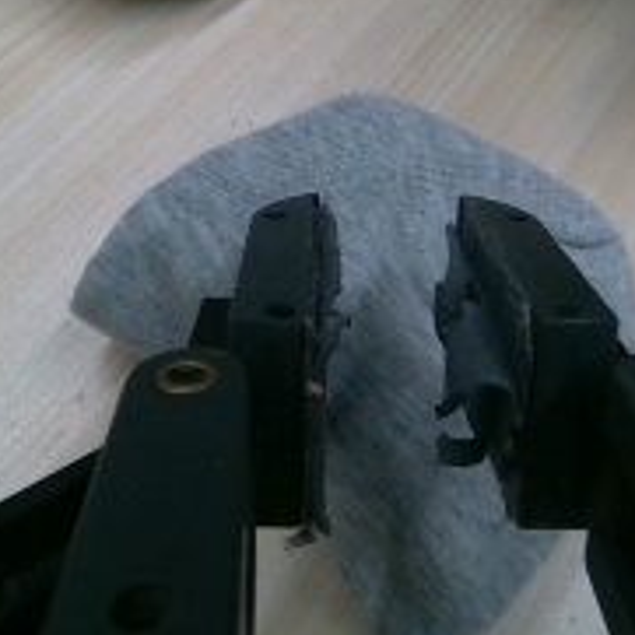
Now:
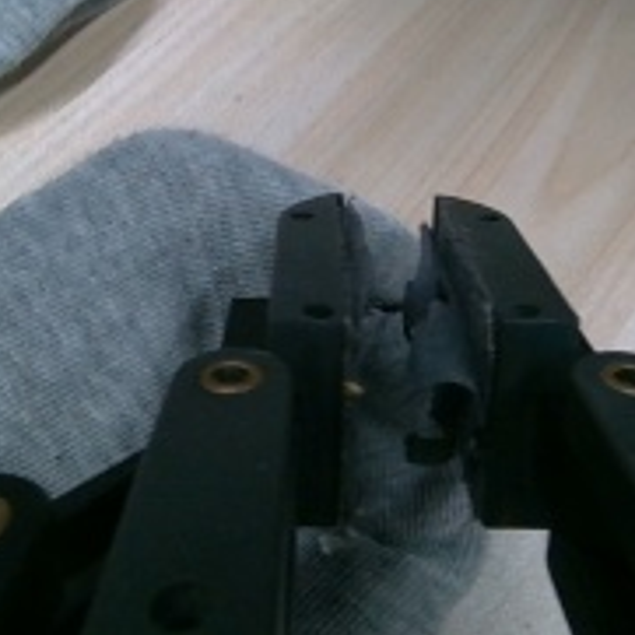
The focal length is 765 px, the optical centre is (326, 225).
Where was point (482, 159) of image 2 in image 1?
out of view
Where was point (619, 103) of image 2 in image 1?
out of view
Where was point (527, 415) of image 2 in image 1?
on the gripper
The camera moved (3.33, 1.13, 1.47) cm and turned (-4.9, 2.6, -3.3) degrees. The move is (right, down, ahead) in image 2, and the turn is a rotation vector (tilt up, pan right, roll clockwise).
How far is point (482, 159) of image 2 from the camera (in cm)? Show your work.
Match in image 1: out of view, so can't triangulate
Depth by eye ≈ 14.0 cm
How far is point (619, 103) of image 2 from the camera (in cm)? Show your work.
Match in image 1: out of view, so can't triangulate
Depth by eye ≈ 15.0 cm
